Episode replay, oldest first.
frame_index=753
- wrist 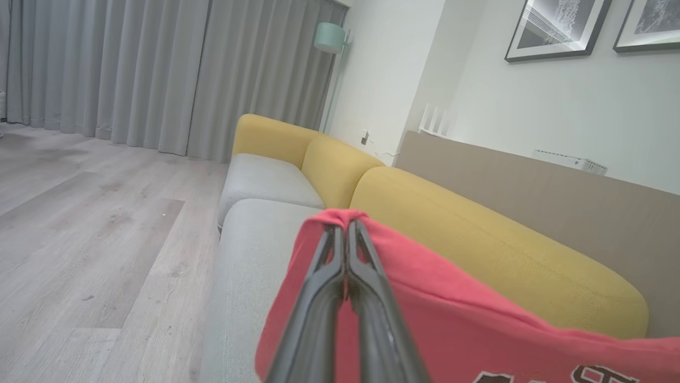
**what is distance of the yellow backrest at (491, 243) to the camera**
28.8 inches.

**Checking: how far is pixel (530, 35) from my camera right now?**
52.4 inches.

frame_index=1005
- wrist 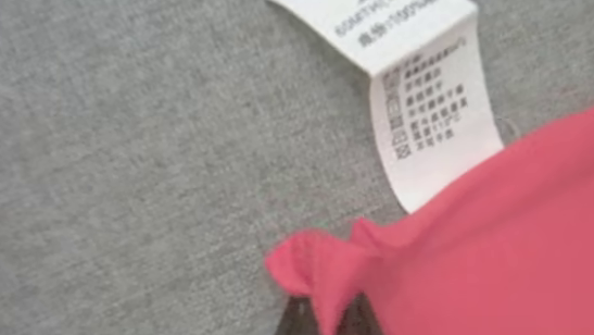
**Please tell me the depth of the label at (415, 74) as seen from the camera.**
4.2 inches.

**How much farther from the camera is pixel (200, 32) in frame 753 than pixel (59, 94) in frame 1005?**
108.9 inches.

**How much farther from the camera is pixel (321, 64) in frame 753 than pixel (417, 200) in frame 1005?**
128.6 inches.

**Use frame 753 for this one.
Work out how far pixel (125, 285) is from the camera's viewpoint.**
41.7 inches.

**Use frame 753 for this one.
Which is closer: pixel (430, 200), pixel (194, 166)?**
Pixel (430, 200).

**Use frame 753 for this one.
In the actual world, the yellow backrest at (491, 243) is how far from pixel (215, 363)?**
28.0 inches.

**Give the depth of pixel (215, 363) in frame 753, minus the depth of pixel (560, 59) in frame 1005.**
16.2 inches.

